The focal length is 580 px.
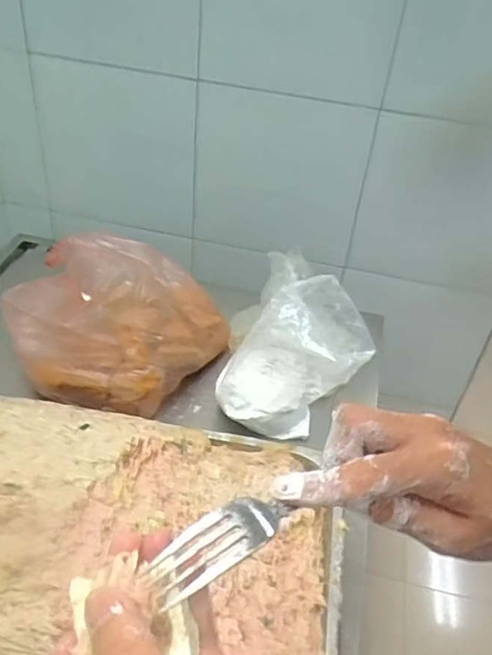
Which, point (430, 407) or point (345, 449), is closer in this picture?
point (345, 449)

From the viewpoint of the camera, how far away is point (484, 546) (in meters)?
0.31

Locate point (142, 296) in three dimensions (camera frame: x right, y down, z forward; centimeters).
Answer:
(-15.0, -4.5, 85.3)

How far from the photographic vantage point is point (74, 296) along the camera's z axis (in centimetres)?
88.1

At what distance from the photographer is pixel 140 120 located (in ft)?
5.08

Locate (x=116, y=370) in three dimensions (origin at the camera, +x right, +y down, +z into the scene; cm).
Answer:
(-18.0, 6.0, 81.6)

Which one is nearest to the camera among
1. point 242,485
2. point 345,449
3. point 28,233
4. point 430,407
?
point 345,449

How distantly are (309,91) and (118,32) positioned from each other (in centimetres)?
47.9

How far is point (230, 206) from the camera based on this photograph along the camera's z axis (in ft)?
5.72

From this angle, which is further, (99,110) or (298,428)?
(99,110)

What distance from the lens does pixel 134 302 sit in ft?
2.76

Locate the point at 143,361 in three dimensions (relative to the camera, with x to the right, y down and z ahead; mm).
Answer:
(-143, 48, 817)

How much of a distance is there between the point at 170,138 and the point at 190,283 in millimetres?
772

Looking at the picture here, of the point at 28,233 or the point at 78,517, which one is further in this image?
the point at 28,233

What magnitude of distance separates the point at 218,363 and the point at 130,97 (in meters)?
0.90

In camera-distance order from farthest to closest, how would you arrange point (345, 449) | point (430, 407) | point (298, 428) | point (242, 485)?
point (430, 407)
point (298, 428)
point (242, 485)
point (345, 449)

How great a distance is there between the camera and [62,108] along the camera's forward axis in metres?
1.57

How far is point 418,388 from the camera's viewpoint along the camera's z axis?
1.99 m

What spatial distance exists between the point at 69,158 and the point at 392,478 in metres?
1.59

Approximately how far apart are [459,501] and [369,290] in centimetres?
143.1

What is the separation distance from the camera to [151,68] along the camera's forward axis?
1.43 metres

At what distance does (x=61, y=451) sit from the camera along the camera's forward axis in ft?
2.26

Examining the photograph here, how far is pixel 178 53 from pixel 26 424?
100.6cm
